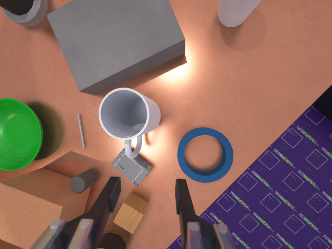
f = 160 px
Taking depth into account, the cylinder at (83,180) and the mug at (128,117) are 14.6 cm apart.
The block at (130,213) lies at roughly 29.7 cm from the camera.
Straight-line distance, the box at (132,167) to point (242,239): 139.1 cm.
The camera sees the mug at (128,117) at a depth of 33.2 cm.
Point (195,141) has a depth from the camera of 32.3 cm.
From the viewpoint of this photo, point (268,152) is 119.8 cm away.
